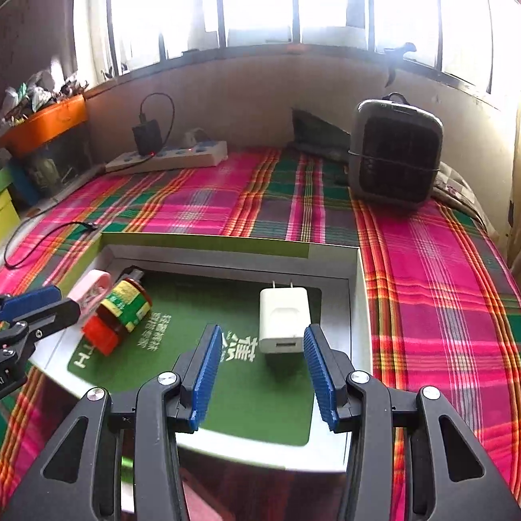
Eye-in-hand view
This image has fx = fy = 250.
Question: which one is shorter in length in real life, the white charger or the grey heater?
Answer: The white charger.

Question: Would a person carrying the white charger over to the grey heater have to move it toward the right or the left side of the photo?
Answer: Right.

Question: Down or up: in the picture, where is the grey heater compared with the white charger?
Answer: Up.

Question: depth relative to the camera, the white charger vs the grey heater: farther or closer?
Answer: Closer.

